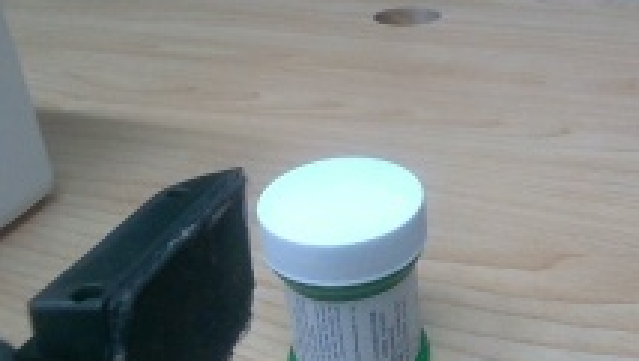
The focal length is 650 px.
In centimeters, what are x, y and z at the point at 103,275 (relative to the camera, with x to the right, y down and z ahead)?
(-2.3, 1.0, 7.5)

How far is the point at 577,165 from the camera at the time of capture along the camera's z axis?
0.267 m

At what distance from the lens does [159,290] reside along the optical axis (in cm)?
7.7

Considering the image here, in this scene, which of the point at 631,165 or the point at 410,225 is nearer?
the point at 410,225

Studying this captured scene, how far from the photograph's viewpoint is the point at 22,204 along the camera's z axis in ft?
0.896

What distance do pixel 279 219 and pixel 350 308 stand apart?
0.089 ft

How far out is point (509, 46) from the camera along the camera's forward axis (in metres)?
0.409

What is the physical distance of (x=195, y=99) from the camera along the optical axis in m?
0.372

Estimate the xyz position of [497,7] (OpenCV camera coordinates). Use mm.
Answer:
(138, -135, 489)

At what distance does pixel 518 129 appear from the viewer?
302 millimetres

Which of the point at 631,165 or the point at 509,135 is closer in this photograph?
the point at 631,165

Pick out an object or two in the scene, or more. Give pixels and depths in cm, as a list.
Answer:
- bottle [347,270]: 14.7 cm

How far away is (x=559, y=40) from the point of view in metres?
0.409

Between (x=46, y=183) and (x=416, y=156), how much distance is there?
0.151 meters

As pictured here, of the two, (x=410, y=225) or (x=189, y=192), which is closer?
(x=189, y=192)

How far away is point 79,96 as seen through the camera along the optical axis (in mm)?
394

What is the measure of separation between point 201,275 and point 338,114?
25.4 centimetres

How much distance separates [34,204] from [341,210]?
0.586ft
